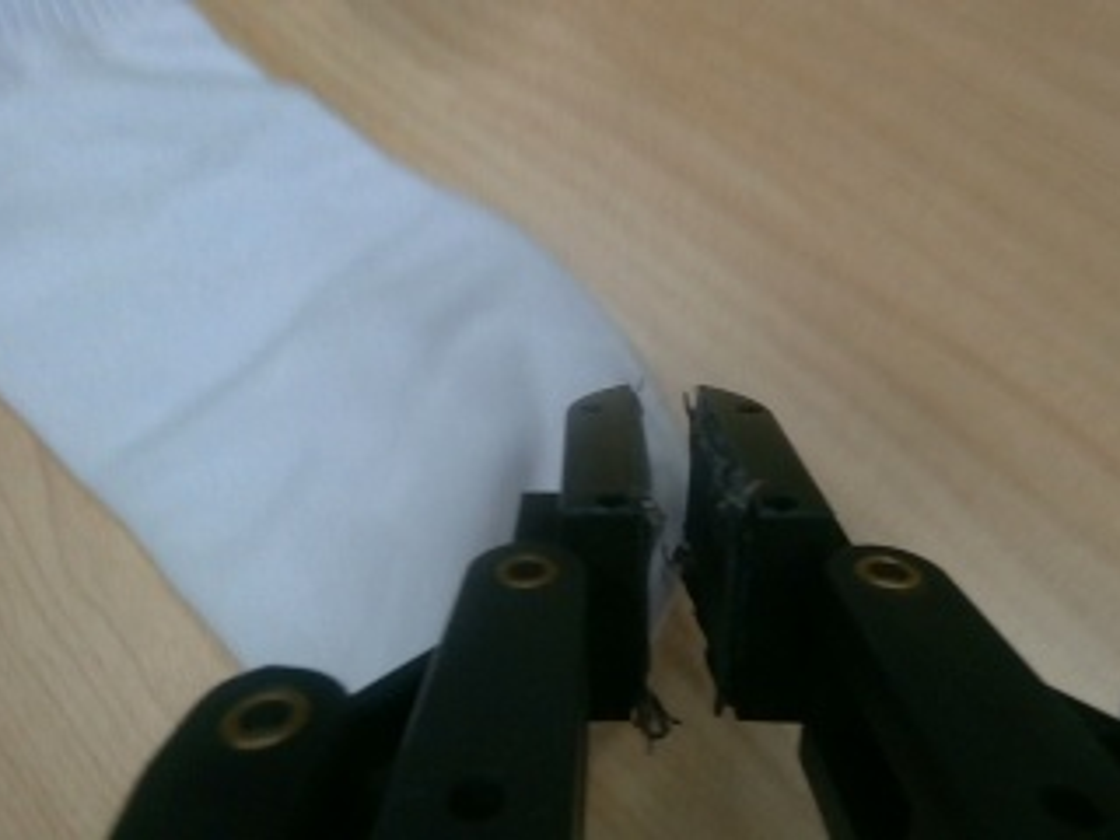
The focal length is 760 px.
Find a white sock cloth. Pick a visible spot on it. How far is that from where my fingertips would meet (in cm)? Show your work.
Where the fingertips would meet: at (646, 478), depth ≈ 11.2 cm
White sock cloth: at (295, 351), depth ≈ 13.7 cm
Forward = object depth - fingertip depth = 13.7 - 11.2 = 2.5 cm
Right of the fingertips ≈ -6.1 cm
Down from the fingertips ≈ -2.1 cm
Total distance = √(forward² + right² + down²) = √(2.5² + (-6.1)² + (-2.1)²) = 6.9 cm
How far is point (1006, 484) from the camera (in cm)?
13.2
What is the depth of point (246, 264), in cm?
14.3
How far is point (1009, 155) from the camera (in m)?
0.159
